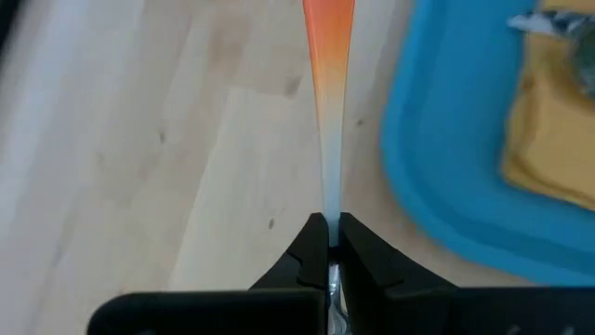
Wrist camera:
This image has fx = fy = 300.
Say how far pixel [138, 116] is from pixel [267, 34]. Use cm. No need to be exact. Answer: Around 11 centimetres.
Say how far pixel [421, 140] is from pixel [517, 126]. Use cm. No need to be exact. Answer: Around 5 centimetres.
Say how far pixel [70, 67] is from pixel [106, 142]. Use cm. No need to be exact. Answer: Around 7 centimetres.
I want to know how far pixel [70, 67] is from the camera. Use cm. No need to be exact. Answer: Around 24 centimetres.
Compute the depth of pixel [138, 116] in camera coordinates. Use cm. No need to be exact. Answer: Around 22 centimetres.
Is pixel [421, 140] further away from the camera than pixel [528, 279]? Write 1 for yes and 0 for no. Answer: 1
Which one is less deep in the scene, pixel [517, 126] or pixel [267, 34]? Answer: Pixel [517, 126].
